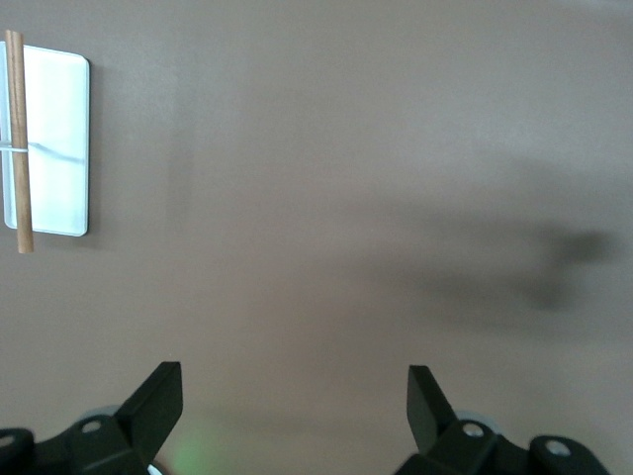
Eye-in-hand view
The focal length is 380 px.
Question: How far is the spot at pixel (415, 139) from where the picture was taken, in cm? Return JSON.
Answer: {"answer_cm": 55.5}

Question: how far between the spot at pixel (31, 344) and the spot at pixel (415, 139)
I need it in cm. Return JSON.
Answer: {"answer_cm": 65.7}

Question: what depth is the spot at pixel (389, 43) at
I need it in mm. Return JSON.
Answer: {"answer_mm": 520}

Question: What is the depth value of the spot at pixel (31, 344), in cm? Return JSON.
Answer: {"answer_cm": 58.1}

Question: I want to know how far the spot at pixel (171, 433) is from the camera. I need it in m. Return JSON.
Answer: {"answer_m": 0.641}

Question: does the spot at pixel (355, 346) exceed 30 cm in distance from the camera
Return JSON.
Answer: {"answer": true}

